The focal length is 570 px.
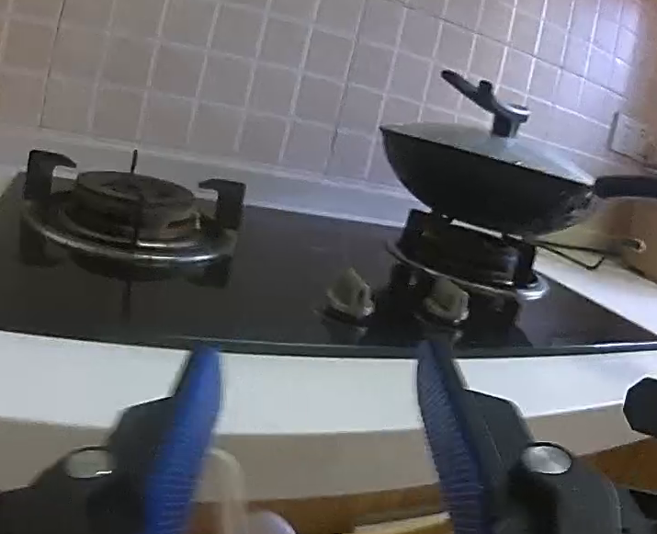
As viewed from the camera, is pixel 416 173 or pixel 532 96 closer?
pixel 416 173

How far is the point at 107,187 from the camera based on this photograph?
519mm

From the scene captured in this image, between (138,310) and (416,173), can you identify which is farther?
(416,173)

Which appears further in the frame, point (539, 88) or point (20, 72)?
point (539, 88)

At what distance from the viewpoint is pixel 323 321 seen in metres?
0.445

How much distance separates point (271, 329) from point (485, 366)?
176 mm

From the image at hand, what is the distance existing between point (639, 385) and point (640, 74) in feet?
3.952

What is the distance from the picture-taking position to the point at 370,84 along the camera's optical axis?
874mm

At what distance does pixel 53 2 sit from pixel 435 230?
607mm

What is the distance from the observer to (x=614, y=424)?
424 mm

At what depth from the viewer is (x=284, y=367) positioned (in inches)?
14.31

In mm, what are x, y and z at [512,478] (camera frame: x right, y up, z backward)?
(28, -33, -80)

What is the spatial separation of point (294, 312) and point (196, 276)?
0.091 meters

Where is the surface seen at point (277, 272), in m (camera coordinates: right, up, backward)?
(-0.047, -0.005, -0.528)

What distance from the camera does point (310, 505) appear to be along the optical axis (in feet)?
1.071

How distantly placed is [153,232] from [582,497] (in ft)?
1.566

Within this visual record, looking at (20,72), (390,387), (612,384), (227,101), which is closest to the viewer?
(390,387)

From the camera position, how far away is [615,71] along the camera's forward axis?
3.480 feet

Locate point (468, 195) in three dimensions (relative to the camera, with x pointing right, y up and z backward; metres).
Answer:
(0.155, 0.078, -0.608)

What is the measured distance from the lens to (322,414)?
0.322 meters

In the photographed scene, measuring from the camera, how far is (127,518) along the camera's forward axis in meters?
0.073

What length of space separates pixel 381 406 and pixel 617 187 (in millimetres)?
360

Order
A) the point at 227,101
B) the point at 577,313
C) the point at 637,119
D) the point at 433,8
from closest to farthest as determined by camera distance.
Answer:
the point at 577,313 < the point at 227,101 < the point at 433,8 < the point at 637,119
